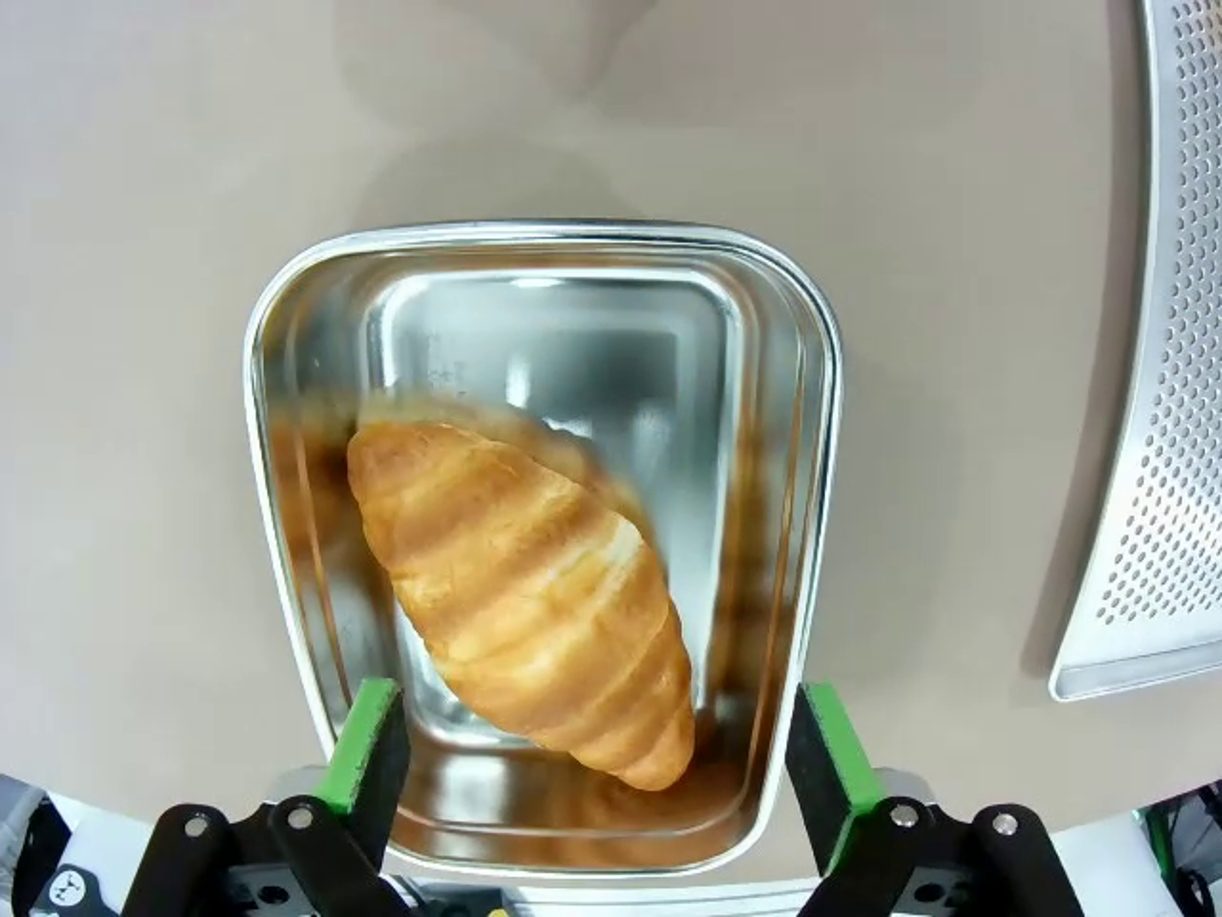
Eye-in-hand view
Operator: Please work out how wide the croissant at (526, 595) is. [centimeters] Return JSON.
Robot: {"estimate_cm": 6.8}
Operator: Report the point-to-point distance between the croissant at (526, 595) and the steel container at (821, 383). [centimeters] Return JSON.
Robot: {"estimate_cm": 8.9}
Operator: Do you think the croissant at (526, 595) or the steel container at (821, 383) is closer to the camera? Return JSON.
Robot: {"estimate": "steel container"}
